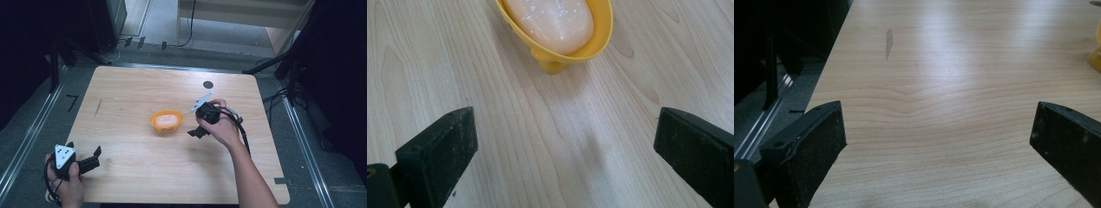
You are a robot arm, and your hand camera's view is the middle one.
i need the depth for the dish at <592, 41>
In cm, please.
14.4 cm
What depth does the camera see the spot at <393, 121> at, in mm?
171 mm
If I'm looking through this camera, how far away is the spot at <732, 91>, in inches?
6.9 in
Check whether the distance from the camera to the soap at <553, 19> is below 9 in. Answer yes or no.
yes
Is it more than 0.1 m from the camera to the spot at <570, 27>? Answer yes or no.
yes
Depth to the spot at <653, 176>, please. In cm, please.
15.7 cm
